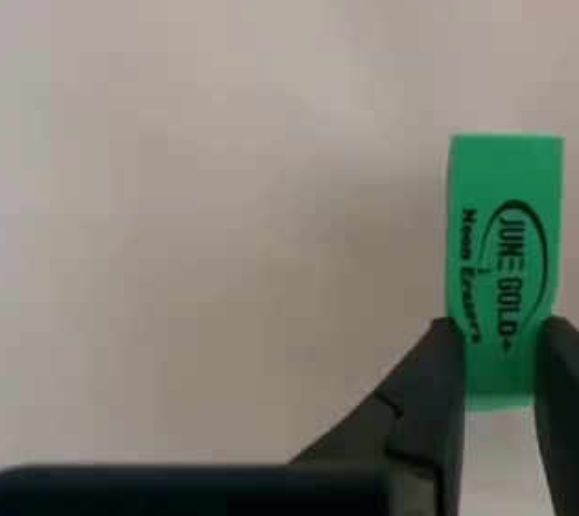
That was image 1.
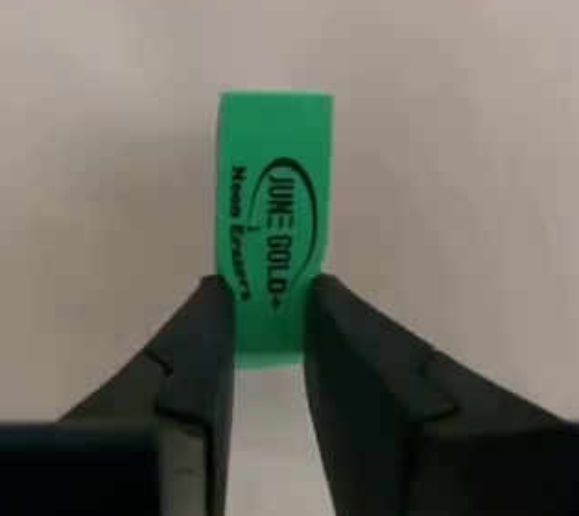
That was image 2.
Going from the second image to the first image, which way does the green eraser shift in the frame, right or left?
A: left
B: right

B

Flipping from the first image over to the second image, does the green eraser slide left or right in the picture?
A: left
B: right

A

